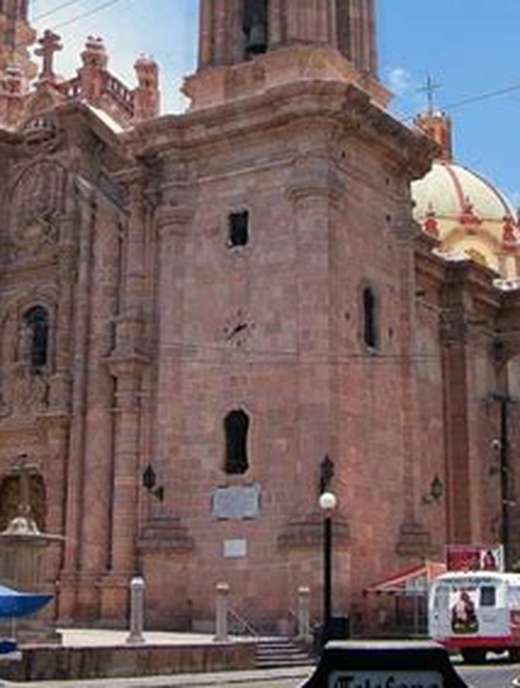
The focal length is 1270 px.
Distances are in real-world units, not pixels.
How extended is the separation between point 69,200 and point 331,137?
386 inches

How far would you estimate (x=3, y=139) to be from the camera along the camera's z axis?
41190 mm

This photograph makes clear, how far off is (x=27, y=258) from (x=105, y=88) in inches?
246

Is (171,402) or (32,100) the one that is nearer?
(171,402)

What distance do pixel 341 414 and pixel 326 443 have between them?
3.46 feet

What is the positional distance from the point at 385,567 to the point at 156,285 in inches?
389

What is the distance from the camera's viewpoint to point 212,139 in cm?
3577

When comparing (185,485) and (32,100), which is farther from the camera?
(32,100)

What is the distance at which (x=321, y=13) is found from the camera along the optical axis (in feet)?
119

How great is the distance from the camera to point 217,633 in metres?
30.6

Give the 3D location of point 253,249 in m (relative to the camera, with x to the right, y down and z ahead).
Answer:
(-0.16, -2.58, 34.55)

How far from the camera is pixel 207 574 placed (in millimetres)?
33389

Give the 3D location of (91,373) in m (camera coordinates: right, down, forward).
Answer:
(-4.95, 0.84, 37.33)

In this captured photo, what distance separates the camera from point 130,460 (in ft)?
116

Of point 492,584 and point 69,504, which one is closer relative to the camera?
point 492,584

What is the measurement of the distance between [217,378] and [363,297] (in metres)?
4.70

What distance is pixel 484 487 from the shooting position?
44481mm

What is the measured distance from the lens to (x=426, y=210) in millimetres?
58268

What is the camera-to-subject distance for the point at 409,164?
38209 mm

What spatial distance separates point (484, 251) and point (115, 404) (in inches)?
1009

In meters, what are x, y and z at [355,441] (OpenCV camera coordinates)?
(2.45, 2.46, 33.49)
